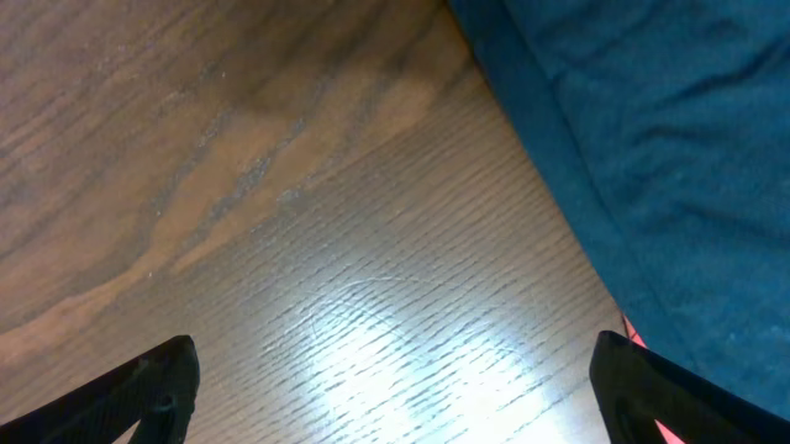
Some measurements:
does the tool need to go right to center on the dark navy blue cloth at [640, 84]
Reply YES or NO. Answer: YES
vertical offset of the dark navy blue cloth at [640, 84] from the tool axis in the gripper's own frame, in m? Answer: 0.055 meters up
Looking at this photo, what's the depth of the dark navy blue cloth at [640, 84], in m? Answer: roughly 0.160 meters
